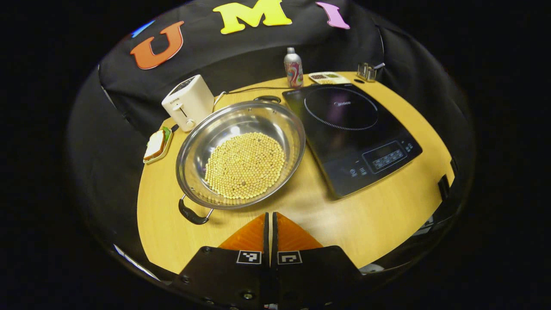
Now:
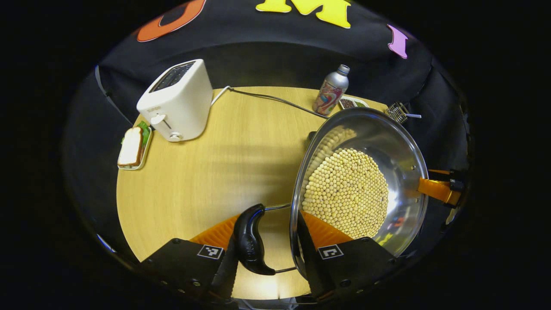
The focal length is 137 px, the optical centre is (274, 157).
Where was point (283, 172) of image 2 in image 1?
hidden
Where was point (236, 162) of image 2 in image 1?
hidden
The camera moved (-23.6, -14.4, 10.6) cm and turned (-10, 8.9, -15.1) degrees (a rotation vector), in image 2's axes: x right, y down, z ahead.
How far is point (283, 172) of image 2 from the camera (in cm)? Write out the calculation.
Match in image 1: hidden, so can't triangulate
Estimated depth ≈ 28.7 cm
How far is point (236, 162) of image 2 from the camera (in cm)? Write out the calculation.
Match in image 1: hidden, so can't triangulate
Estimated depth ≈ 28.9 cm
